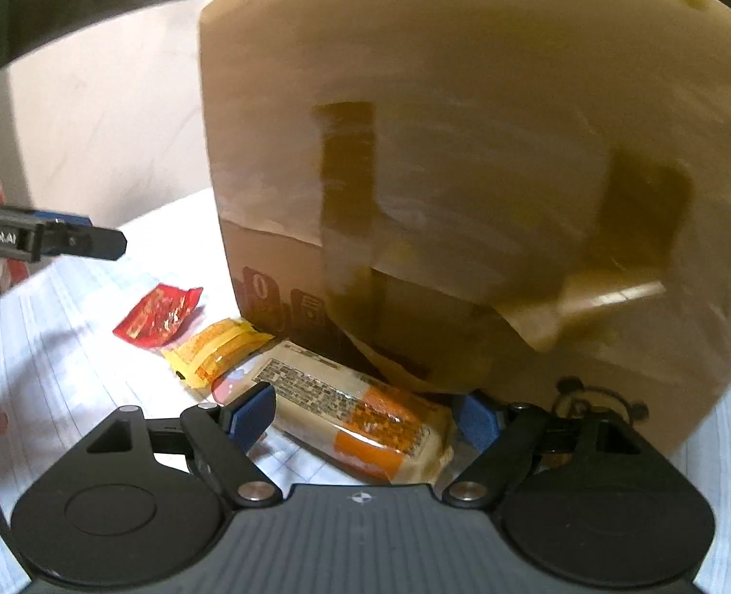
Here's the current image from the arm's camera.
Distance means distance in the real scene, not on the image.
Can you estimate how far the point at (563, 189) is from the point at (418, 440)?
12.2cm.
Can you estimate how far the point at (126, 46) is from the point at (350, 514)?
125.5cm.
Can you estimate how far the point at (662, 258) is from the point at (583, 396)?
6.9cm.
distance camera the point at (418, 440)
15.6cm.
the depth at the point at (583, 396)?
12.6cm.
Which would the camera see as farther away: the point at (563, 189) or the point at (350, 514)?
The point at (563, 189).
The point at (126, 46) vs the point at (662, 258): is the first one nearer the camera?
No.
